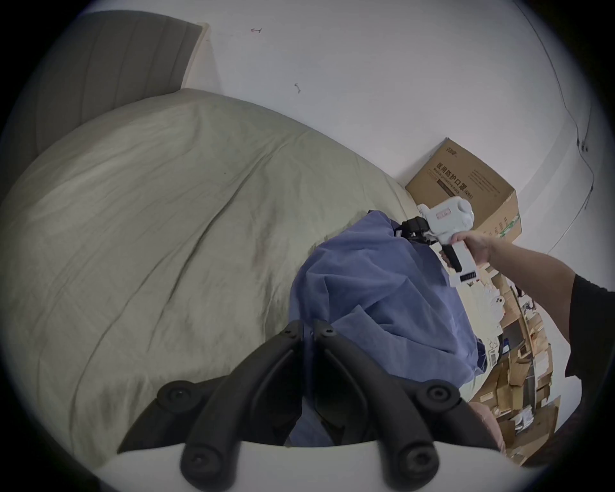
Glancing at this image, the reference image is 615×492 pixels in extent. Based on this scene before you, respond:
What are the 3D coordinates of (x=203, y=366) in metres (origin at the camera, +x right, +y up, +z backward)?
(-0.081, -0.094, -0.107)

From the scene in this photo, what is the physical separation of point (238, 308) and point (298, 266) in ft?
0.30

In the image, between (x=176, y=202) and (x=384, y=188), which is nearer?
(x=176, y=202)

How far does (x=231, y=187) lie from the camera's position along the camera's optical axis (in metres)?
0.24

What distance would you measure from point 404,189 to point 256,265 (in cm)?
112.9

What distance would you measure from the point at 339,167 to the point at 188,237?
52.2cm

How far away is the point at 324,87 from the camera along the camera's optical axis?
2.225 ft

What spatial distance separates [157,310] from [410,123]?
49.83 inches

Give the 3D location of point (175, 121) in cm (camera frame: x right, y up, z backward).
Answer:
(-32.3, 30.6, -29.5)

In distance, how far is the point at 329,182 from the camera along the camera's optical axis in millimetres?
428

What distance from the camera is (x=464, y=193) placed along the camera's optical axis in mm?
707

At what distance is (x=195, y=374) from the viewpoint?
0.10m

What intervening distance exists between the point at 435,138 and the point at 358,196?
3.182 feet

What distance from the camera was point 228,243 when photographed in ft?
0.62

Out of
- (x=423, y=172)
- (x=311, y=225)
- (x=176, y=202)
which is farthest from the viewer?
(x=423, y=172)

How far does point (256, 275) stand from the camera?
0.18 m

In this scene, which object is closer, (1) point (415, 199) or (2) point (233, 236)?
(2) point (233, 236)

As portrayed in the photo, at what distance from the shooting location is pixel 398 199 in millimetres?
729

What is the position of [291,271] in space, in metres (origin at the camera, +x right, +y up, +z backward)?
(-0.019, -0.028, -0.208)

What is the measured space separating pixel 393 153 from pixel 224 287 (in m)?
1.19

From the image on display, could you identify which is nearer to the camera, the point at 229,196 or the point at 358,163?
the point at 229,196

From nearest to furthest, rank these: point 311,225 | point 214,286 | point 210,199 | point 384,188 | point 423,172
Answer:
point 214,286, point 210,199, point 311,225, point 384,188, point 423,172

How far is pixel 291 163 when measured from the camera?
394 millimetres
